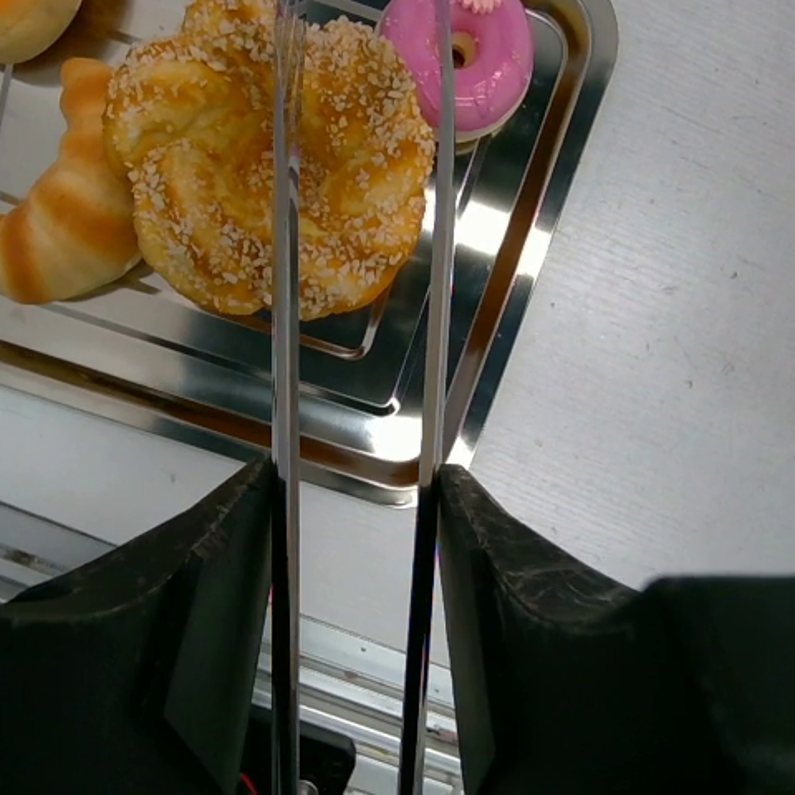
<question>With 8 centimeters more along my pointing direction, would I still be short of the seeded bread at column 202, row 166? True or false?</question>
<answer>true</answer>
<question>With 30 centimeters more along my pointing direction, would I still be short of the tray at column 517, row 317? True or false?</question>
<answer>false</answer>
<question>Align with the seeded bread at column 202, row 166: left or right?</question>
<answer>left</answer>
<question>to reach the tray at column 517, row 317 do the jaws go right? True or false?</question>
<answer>true</answer>
